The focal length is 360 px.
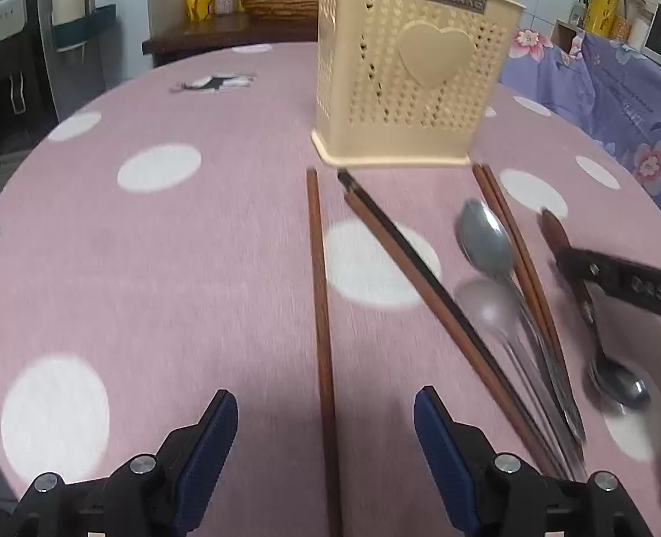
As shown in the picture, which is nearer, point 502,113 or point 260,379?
point 260,379

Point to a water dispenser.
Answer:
(16, 57)

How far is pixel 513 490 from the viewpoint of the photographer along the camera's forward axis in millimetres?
59

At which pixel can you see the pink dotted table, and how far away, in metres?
[150, 261], 0.188 metres

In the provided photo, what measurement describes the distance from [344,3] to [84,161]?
0.844ft

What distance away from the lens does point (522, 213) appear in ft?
0.843

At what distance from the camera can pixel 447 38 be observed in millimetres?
198

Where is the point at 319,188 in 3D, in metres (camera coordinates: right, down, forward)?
(-0.007, -0.056, 0.246)

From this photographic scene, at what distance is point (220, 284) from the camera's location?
0.181 meters

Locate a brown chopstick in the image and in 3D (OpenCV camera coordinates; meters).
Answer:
[322,319], at (-0.004, 0.025, 0.172)

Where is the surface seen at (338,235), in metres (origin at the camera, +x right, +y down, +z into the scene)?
(0.005, -0.020, 0.214)

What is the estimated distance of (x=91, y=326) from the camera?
15.4cm

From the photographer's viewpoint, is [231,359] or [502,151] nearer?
[231,359]

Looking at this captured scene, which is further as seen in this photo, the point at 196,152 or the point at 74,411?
the point at 196,152

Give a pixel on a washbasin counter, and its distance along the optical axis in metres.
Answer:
[238,22], 0.771 metres

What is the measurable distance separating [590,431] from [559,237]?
147mm

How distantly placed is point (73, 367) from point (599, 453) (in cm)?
27.3

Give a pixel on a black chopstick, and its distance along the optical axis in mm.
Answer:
(426, 274), 192 mm

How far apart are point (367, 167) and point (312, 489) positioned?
0.226 m

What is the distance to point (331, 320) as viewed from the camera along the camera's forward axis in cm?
17.3

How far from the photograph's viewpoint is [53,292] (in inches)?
6.51

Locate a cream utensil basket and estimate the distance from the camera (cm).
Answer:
[413, 74], 21.8 cm

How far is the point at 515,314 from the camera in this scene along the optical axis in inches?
7.19
